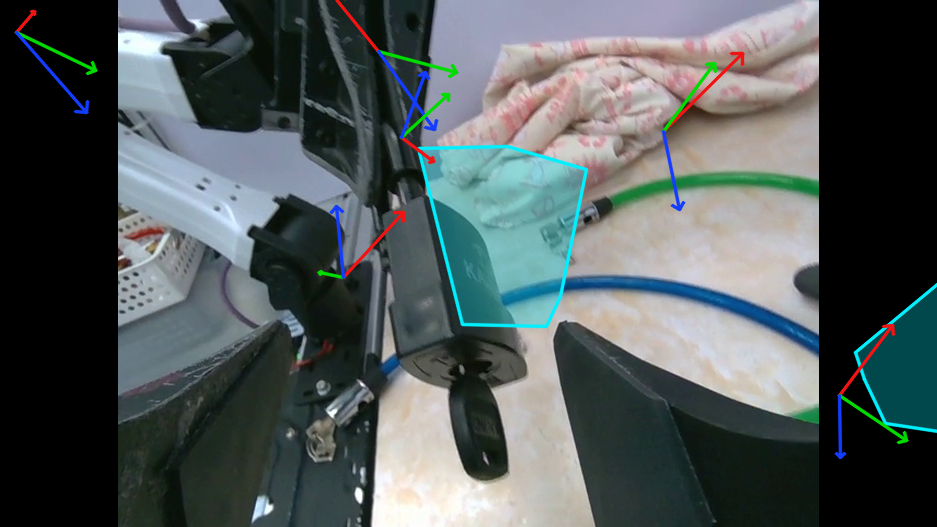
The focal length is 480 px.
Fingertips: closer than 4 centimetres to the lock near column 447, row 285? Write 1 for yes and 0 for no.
1
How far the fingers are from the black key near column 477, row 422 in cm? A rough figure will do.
3 centimetres
